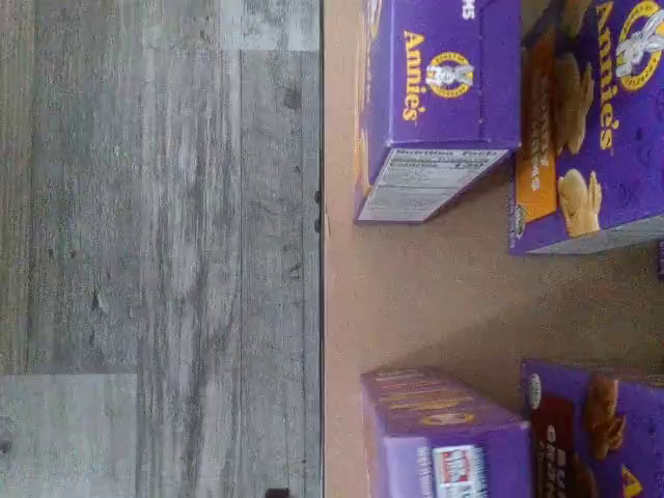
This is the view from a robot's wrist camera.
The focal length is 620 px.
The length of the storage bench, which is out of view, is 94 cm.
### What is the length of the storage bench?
The storage bench is 94 cm long.

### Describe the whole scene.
Several purple Annie's snack boxes sit on a plain tan surface on the right side of the photo. The left side shows grey wood-look planks, and the printing on the boxes appears turned sideways.

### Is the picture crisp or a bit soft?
It is a bit soft and grainy, so the small print on the boxes is hard to read.

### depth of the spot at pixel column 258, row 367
around 47.0 centimeters

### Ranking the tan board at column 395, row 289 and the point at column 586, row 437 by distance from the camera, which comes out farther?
the tan board

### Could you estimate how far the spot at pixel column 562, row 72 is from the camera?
around 32.5 centimeters

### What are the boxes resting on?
A tan surface

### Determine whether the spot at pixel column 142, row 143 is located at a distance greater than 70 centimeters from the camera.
no

